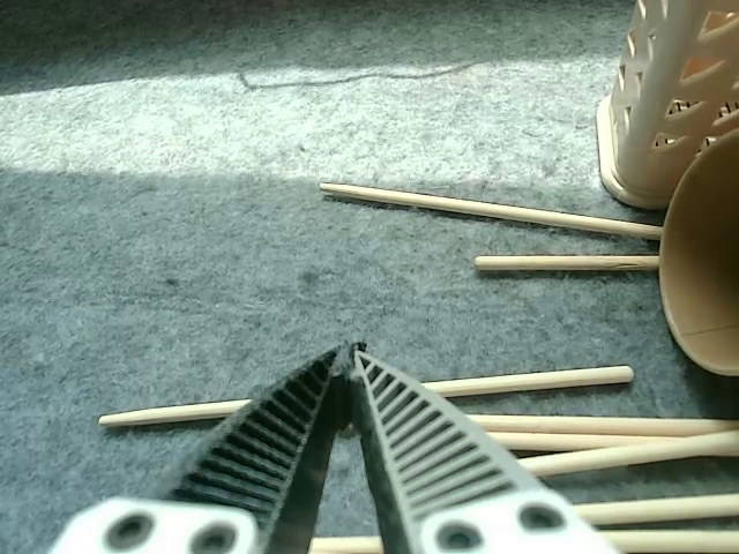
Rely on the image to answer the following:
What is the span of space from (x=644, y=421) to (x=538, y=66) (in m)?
0.192

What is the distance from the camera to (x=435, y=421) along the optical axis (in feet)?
0.313

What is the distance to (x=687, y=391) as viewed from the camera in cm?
17.4

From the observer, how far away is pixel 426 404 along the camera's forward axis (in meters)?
0.101

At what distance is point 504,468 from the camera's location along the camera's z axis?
82mm

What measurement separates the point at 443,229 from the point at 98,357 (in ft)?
0.505

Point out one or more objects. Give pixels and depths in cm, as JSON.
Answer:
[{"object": "chopstick", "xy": [462, 386], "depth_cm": 18.1}]

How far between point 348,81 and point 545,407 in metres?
0.206

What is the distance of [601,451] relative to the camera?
162 mm

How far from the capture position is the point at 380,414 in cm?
10.1

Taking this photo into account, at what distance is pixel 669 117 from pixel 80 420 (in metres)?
0.243

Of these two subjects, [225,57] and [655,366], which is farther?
[225,57]

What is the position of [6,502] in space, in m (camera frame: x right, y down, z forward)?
(-0.130, 0.082, 0.186)

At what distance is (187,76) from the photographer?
31.8 centimetres

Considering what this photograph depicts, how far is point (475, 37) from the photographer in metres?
0.299

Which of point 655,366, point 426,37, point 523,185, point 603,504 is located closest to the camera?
point 603,504

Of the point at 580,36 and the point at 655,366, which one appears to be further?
the point at 580,36

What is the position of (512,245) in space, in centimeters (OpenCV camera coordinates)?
(6.0, -1.3, 21.7)
